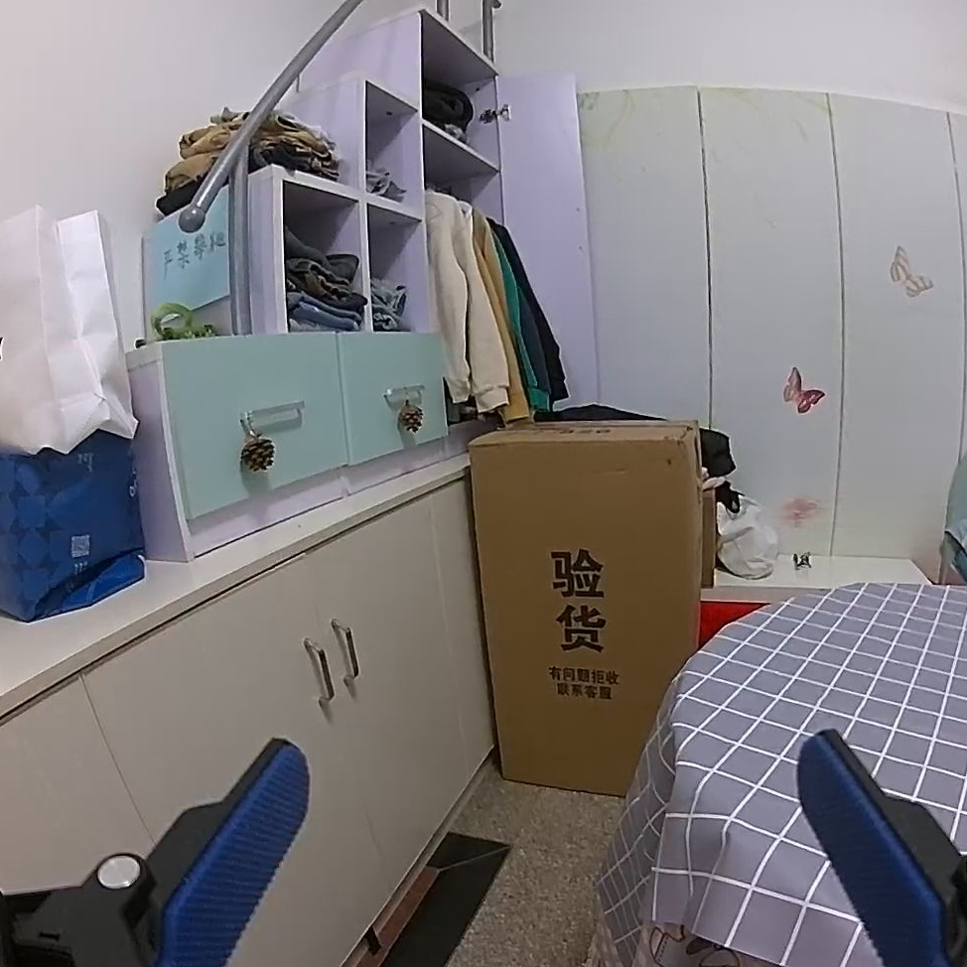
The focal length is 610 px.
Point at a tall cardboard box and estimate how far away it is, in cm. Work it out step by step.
Pixel: (596, 602)
Edge pixels: (482, 611), (698, 604)
Size in the image = √((698 − 482)² + (611 − 604)²) = 216 px
True size ≈ 44.9 cm
Distance = focal length × true size ÷ size in the image = 610 × 44.9 ÷ 216 = 126.8 cm
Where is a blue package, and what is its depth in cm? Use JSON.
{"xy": [48, 523], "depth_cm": 51.8}
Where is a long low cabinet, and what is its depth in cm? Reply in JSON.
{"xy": [168, 701], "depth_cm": 55.1}
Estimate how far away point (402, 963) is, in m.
0.911
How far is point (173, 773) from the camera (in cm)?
55.0
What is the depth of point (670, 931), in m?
0.357
